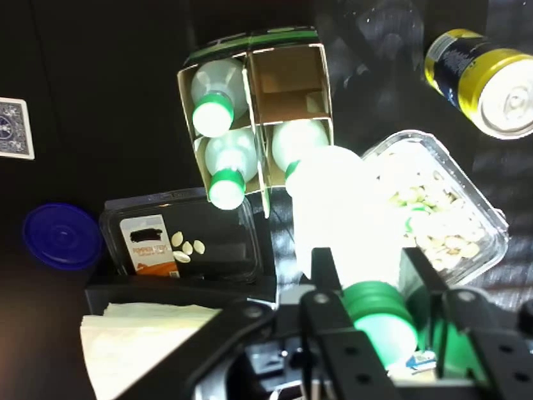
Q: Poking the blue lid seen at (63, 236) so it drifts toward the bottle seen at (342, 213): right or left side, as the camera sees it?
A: Left.
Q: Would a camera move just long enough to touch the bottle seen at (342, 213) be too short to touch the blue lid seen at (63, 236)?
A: Yes.
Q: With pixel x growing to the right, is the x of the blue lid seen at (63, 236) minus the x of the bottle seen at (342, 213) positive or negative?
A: Negative.
